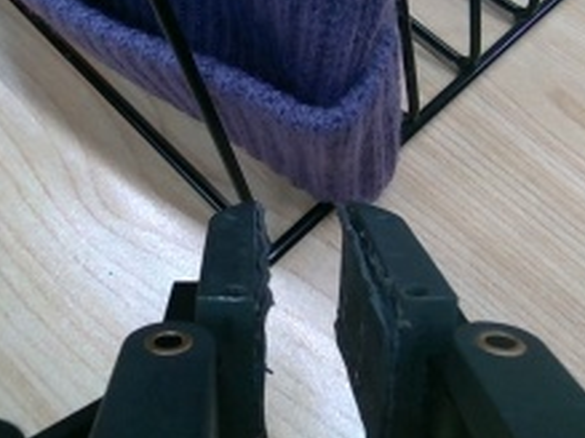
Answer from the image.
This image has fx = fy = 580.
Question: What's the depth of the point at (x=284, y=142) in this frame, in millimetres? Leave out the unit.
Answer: 117

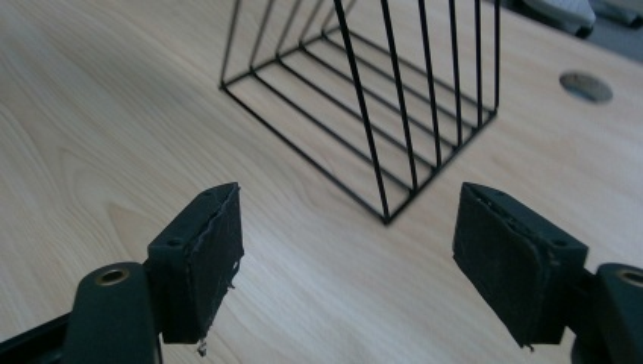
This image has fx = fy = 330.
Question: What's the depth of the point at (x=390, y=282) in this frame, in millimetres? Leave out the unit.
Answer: 199

